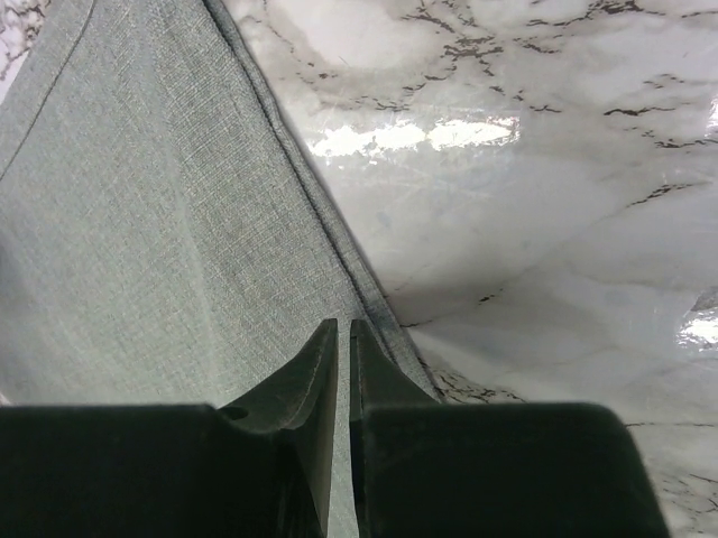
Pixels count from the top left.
Prompt: Could you tell me how far apart the surface at (636,221) and the surface at (104,30) really are?
[A] 4.3 centimetres
[B] 19.9 centimetres
[C] 42.7 centimetres
[D] 9.2 centimetres
Response: [B]

Prompt: the camera and the surface at (696,377) less than 22 centimetres apart?
[A] Yes
[B] No
Response: [A]

Prompt: Report the depth value at the surface at (636,221).
[A] 21.0 centimetres
[B] 5.7 centimetres
[C] 10.9 centimetres
Response: [C]

